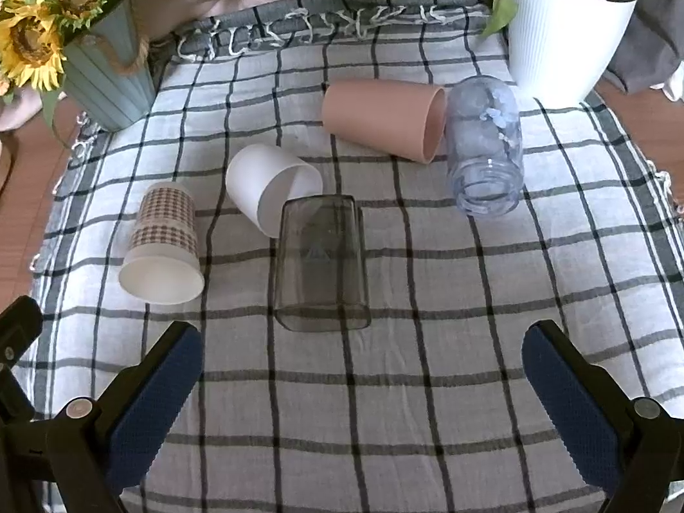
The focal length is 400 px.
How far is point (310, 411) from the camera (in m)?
0.26
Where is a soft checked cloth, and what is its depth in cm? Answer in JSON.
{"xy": [400, 443], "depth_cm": 24.5}
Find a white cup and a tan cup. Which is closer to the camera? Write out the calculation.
White cup: pixel (265, 177), depth ≈ 29.7 cm
Tan cup: pixel (396, 118), depth ≈ 33.5 cm
Compare the depths: 29.7 < 33.5
Closer: white cup
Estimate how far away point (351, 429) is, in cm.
25.3
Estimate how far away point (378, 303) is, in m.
0.31
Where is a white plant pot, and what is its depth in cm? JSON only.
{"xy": [565, 35], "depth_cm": 32.6}
